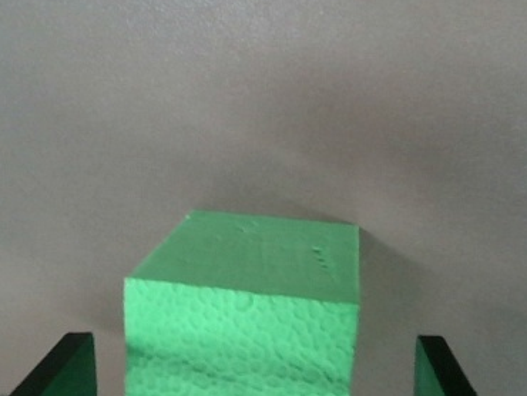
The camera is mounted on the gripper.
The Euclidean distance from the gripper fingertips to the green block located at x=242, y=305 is 3.6 cm.
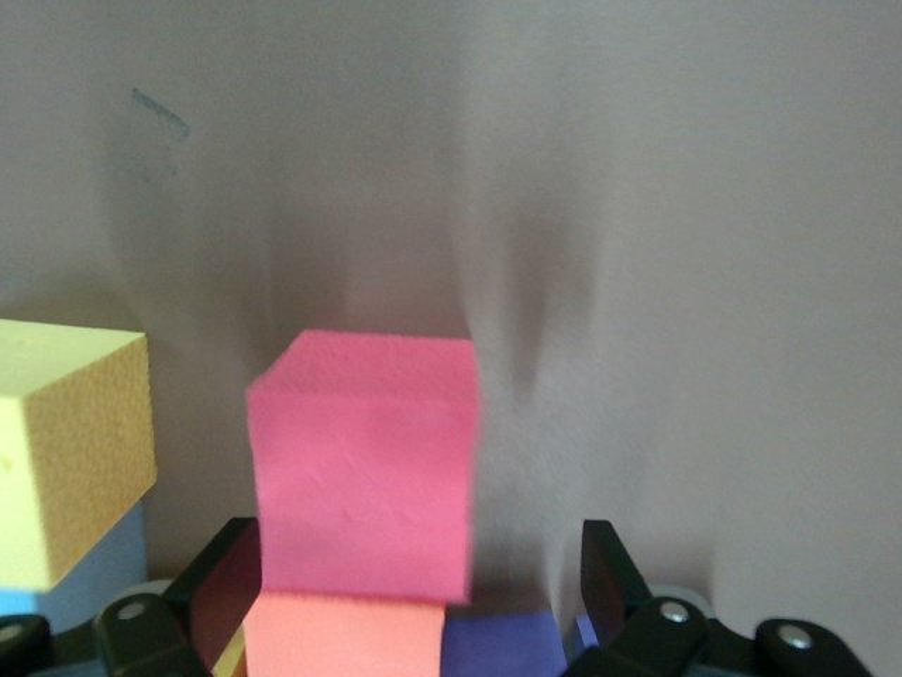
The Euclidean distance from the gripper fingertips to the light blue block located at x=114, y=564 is 12.0 cm.
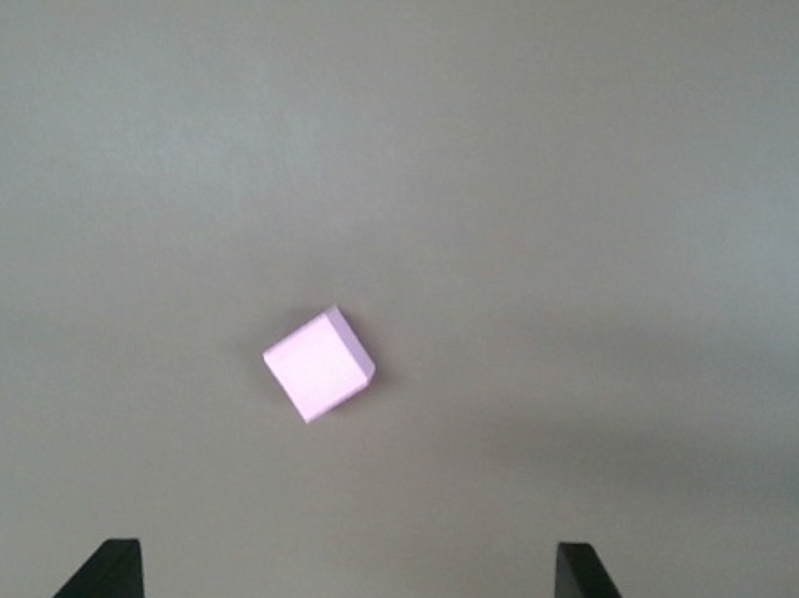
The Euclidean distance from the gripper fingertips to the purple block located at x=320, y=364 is 38.0 cm.
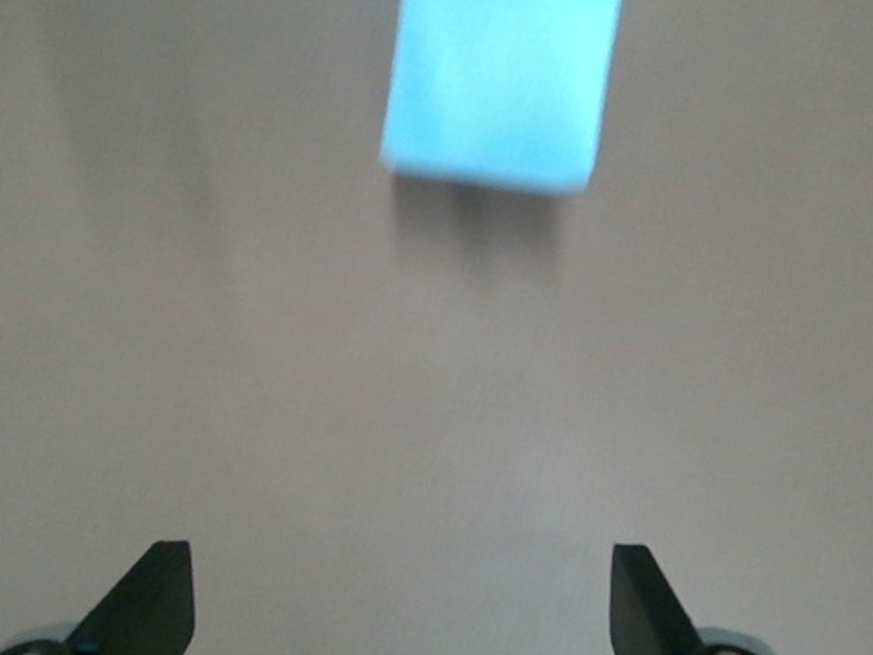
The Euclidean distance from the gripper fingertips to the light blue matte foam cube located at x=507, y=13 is 15.1 cm.
